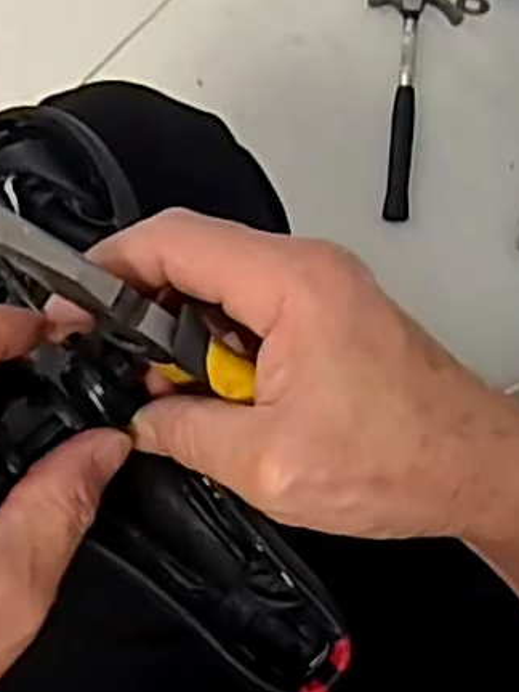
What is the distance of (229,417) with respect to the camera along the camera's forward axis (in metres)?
0.286

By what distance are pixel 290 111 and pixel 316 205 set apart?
9.5cm

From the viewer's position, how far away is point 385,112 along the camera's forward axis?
0.973m

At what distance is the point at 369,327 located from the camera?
274 mm

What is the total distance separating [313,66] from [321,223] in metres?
0.151

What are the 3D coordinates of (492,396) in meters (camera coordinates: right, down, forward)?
(0.071, 0.016, 0.291)

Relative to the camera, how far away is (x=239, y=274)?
278 millimetres

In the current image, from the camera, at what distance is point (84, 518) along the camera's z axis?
284mm

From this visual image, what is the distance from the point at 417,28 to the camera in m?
0.984

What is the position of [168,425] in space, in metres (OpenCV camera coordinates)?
(-0.028, 0.025, 0.304)

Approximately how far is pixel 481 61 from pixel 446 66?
40mm

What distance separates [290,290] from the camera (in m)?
0.272

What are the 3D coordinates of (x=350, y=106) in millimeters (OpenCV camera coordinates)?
(91, -233, 975)

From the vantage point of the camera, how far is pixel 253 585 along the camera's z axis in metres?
0.348

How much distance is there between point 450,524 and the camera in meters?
0.282
